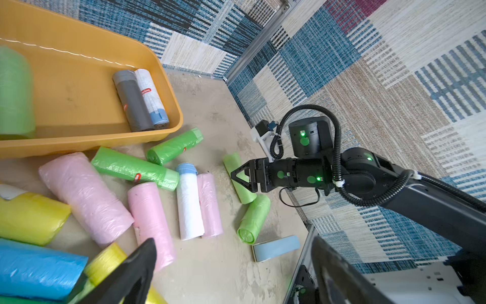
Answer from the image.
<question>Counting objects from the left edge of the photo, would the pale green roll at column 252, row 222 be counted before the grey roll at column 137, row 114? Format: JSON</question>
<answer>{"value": "no"}</answer>
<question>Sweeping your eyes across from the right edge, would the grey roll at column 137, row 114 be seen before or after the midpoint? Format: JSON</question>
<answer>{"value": "after"}</answer>
